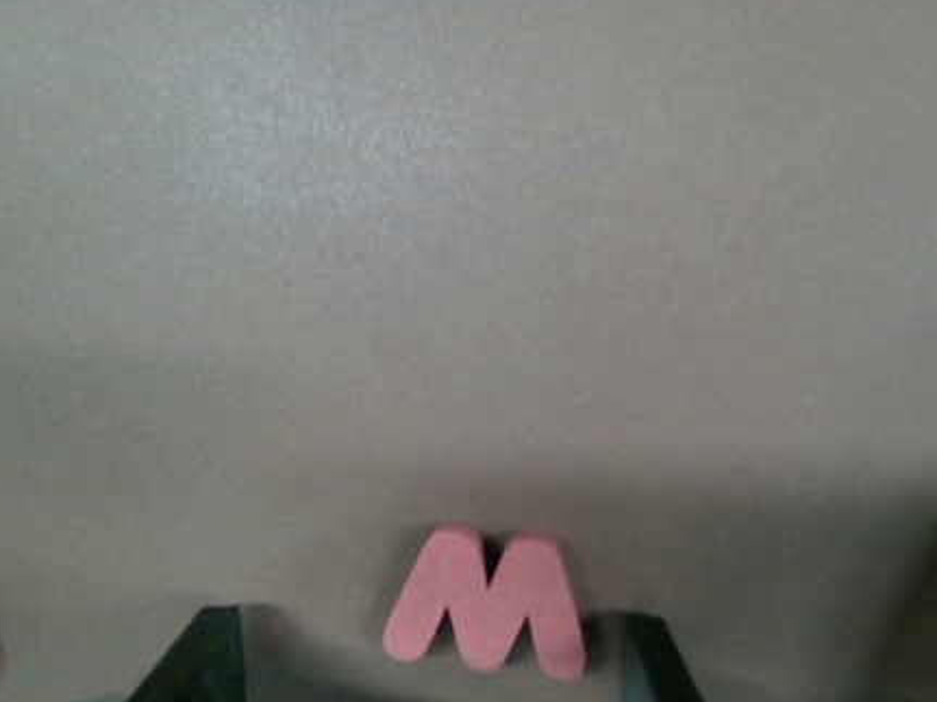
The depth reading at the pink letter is 14.9 cm.
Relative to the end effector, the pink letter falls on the right.
